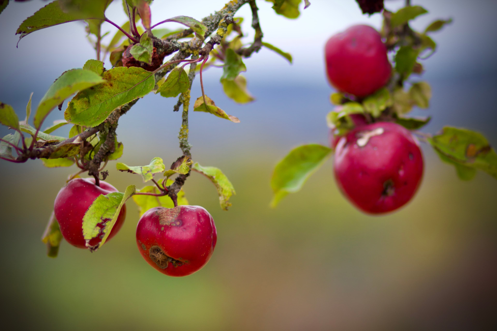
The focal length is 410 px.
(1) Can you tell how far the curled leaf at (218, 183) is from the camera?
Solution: 0.287 metres
